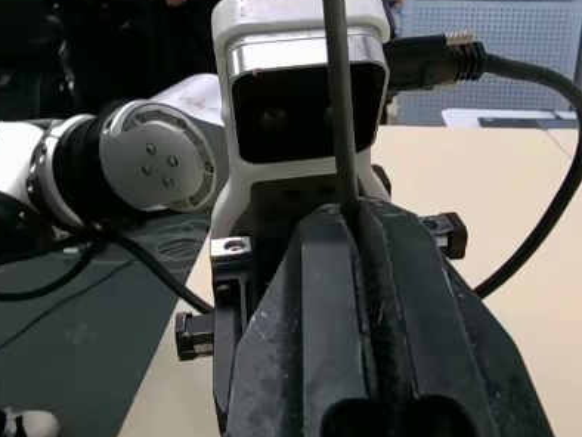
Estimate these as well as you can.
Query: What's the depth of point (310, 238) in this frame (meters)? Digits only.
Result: 0.081
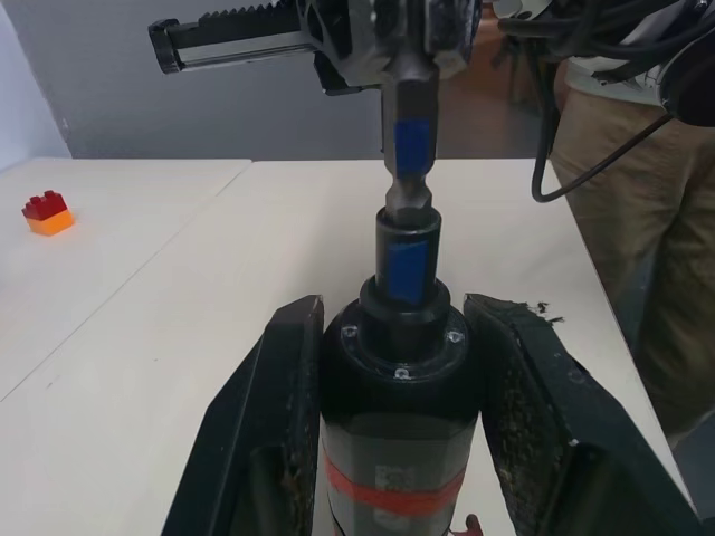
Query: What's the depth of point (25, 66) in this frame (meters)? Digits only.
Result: 0.688
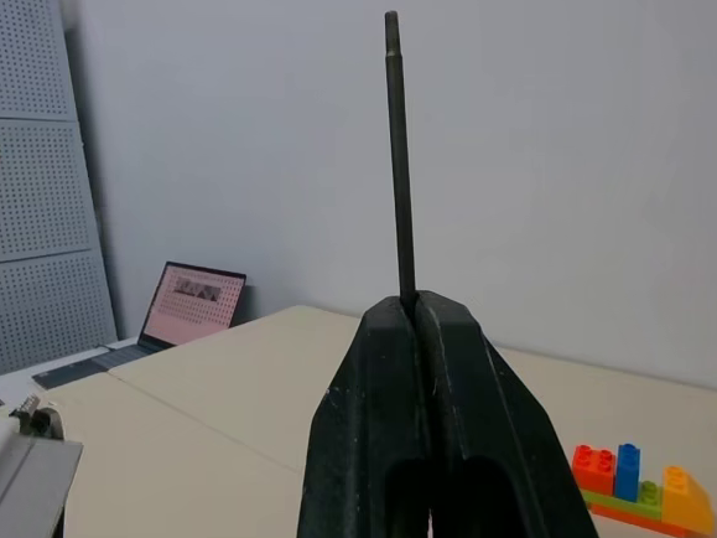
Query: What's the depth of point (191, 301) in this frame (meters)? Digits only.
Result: 1.034
